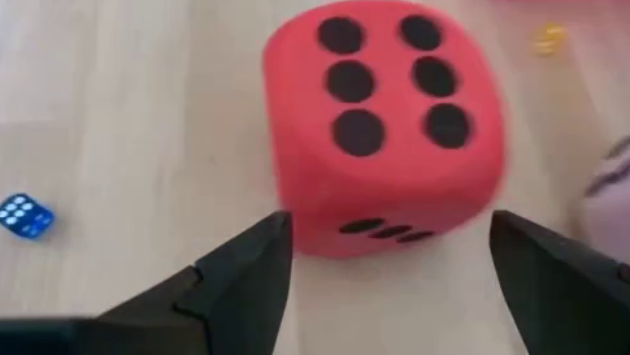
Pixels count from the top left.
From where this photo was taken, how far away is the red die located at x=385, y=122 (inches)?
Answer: 5.3
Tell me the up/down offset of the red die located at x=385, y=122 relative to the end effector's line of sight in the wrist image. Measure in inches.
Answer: 0.7 up
